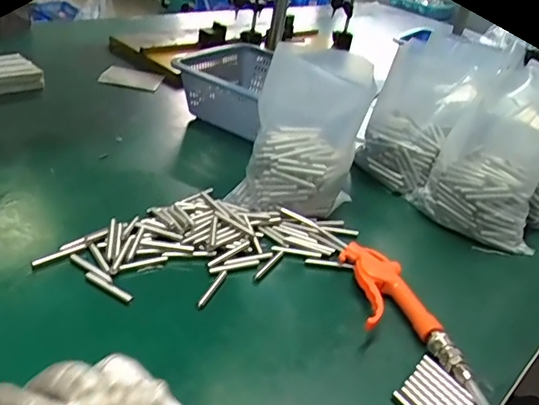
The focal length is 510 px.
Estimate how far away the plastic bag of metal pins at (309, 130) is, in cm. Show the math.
Opposite edges: (317, 48), (266, 210)
Actual span: about 21.2 cm
Span in the image = sqrt((317 - 266)^2 + (210 - 48)^2) = 170 px
Depth = focal length * actual span / span in the image = 510 * 21.2 / 170 = 63.6 cm
